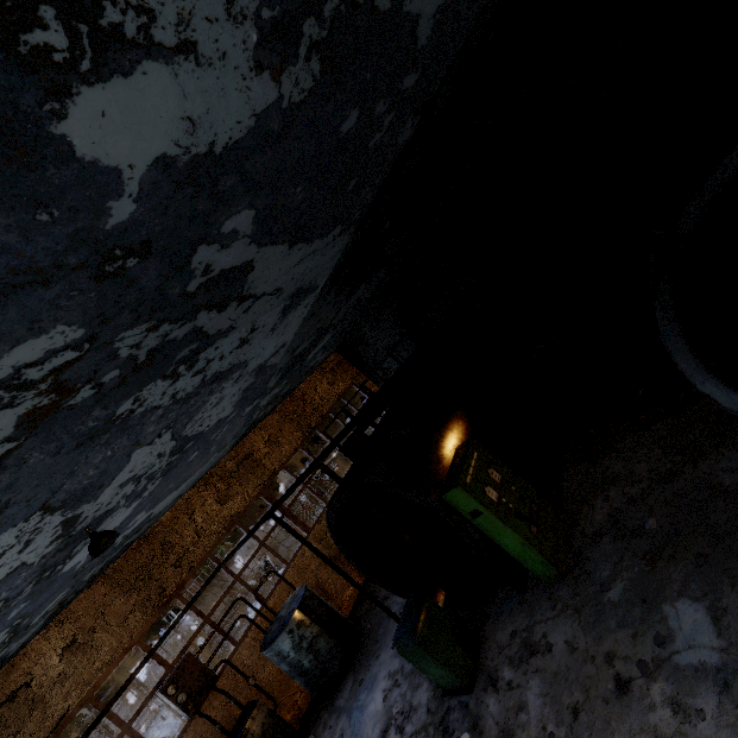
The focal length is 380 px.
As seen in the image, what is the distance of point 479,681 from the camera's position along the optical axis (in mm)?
6534

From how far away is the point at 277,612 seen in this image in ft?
39.5

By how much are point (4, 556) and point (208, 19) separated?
249 inches

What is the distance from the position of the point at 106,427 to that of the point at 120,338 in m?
1.68

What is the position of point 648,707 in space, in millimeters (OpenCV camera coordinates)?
(3156, 3830, 4326)

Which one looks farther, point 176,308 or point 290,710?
point 290,710

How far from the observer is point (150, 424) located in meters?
5.84

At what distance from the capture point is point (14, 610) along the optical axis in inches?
259

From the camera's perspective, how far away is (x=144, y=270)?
3.27 meters

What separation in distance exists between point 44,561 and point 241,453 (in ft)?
28.1

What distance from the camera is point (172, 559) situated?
11.5m

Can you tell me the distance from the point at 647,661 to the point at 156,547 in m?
12.1

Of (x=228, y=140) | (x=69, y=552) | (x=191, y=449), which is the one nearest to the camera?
(x=228, y=140)

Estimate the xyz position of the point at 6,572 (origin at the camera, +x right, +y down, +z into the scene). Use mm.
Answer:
(-4962, 2780, 5206)

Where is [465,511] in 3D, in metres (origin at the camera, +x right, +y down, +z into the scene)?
(1.69, 2.51, 6.70)

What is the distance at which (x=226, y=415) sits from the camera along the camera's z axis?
9709 mm

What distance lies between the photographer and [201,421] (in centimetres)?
813

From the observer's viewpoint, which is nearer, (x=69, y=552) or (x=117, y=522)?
(x=69, y=552)

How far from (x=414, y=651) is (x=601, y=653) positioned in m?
3.04

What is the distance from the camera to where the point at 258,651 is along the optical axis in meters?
11.2

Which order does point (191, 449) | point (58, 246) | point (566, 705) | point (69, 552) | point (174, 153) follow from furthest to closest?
point (191, 449), point (69, 552), point (566, 705), point (174, 153), point (58, 246)

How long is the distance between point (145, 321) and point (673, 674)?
6955mm

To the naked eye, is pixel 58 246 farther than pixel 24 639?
No
